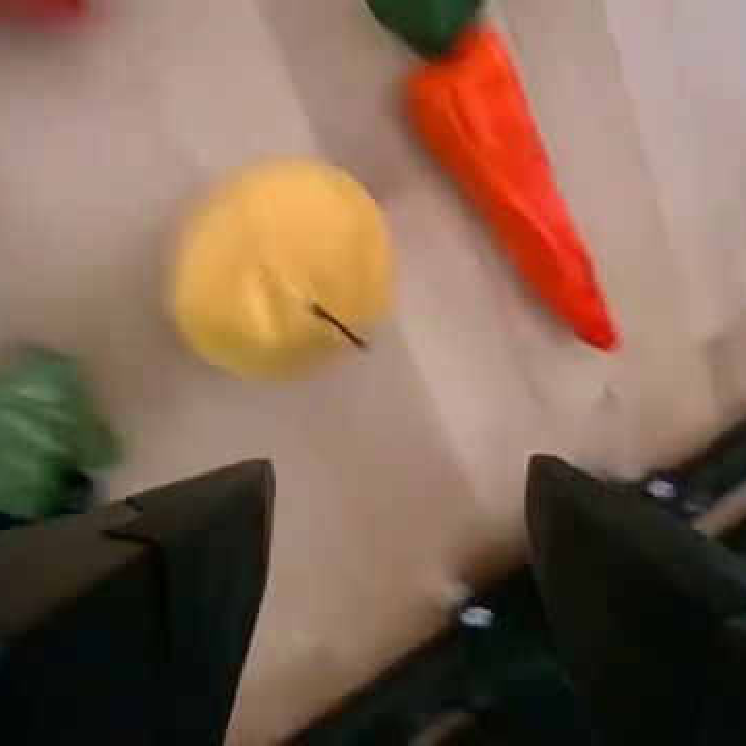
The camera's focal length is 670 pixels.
If sunlight bounced off a mirror at the yellow pear-like fruit seen at <284, 262> and landed on the carrot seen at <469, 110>, which way in the frame would the reflected light travel, right or left?
(A) left (B) right
B
After a horizontal mirror of the image, is the yellow pear-like fruit seen at <284, 262> found to the right or left of the carrot?
(A) right (B) left
A
